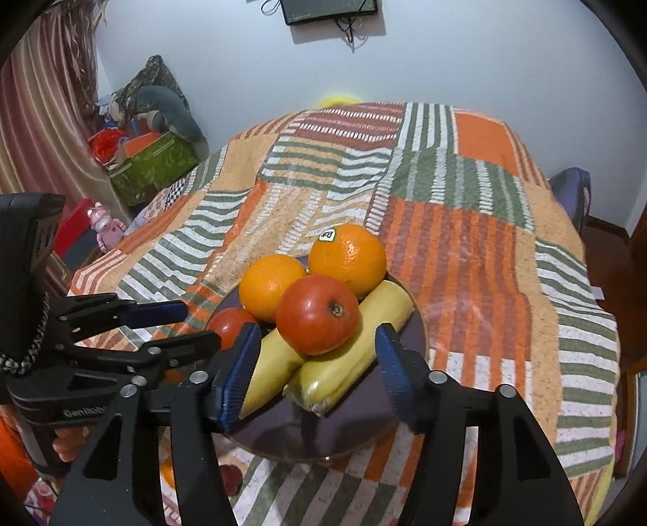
- Looking at this photo, what's the depth of point 487,346? Use mm. Digits only.
= 157
- What's the range from the camera to point 185,105? Use mm. Digits only.
= 1102
- I wonder if point 293,452 is further away from the camera than point 493,125.
= no
- Does point 452,86 lie farther from the camera than point 468,162?
= yes
- Can you measure point 185,105 to point 420,308? Use mm. Digits only.
= 1604
- Say the depth of point 420,308. Use mm. Digits only.
= 188
